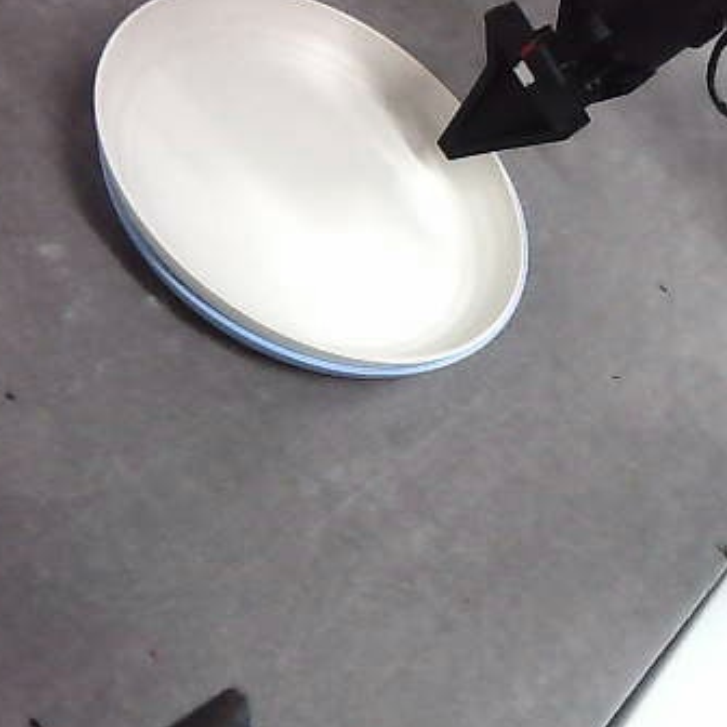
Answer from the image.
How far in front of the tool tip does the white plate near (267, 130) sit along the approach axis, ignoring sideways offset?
0.398 m.
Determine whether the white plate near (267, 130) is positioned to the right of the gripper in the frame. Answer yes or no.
No.
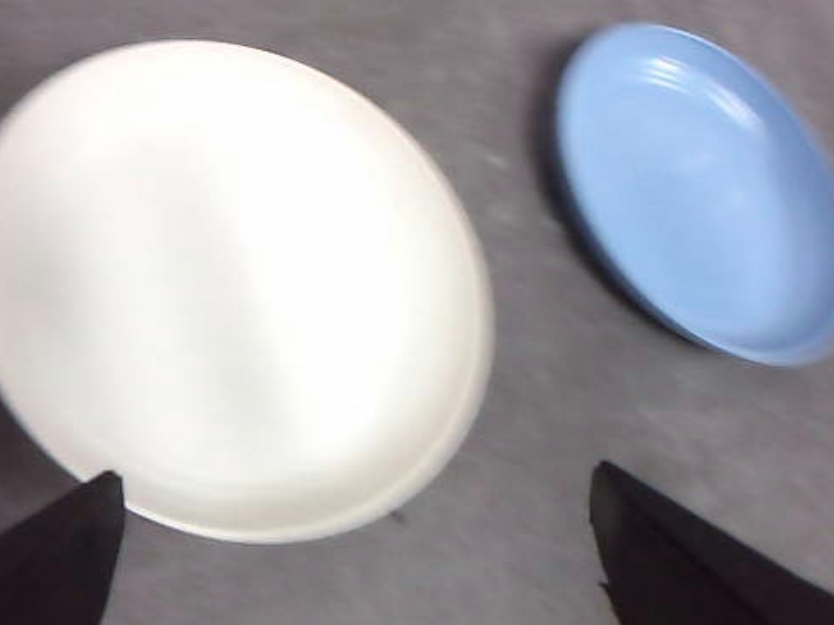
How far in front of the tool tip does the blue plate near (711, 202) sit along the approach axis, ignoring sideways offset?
0.341 m.
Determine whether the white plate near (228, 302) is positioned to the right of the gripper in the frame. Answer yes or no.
No.
